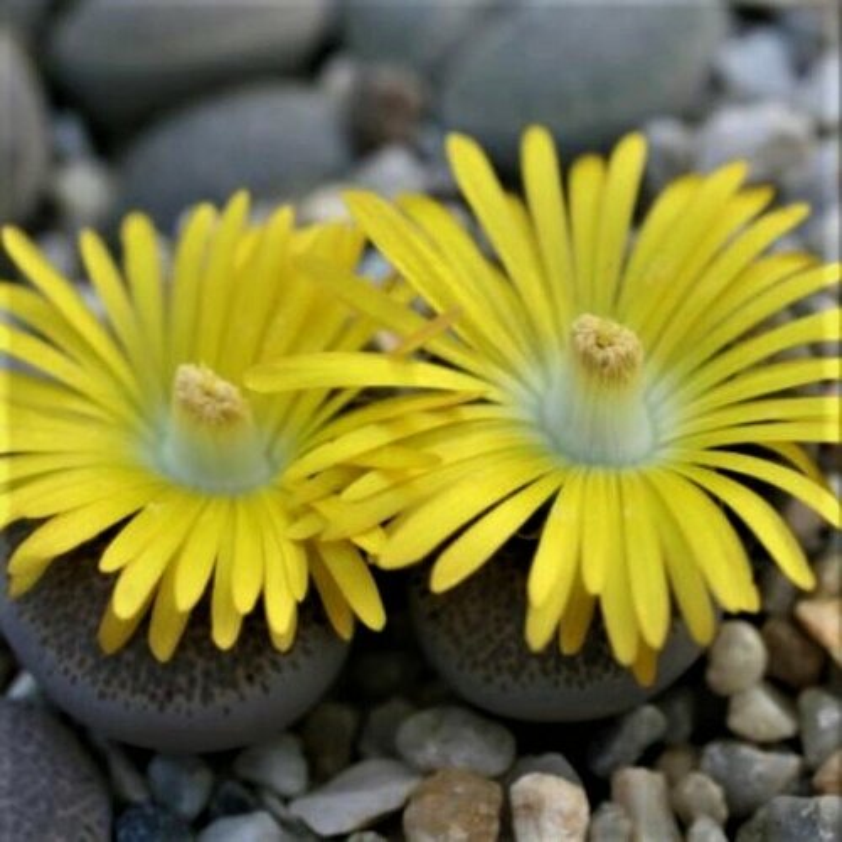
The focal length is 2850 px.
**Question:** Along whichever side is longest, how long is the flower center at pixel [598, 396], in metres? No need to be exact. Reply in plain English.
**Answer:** My estimate is 0.01 metres.

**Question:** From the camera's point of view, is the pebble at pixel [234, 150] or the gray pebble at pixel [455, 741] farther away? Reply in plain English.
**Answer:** The farther one is the pebble.

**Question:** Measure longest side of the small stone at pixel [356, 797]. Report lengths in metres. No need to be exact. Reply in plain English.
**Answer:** It measures roughly 0.01 metres.

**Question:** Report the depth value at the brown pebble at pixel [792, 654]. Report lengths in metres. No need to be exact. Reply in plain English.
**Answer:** The camera is 0.24 metres from the brown pebble at pixel [792, 654].

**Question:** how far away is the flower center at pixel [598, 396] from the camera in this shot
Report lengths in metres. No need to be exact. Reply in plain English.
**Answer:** Around 0.23 metres.

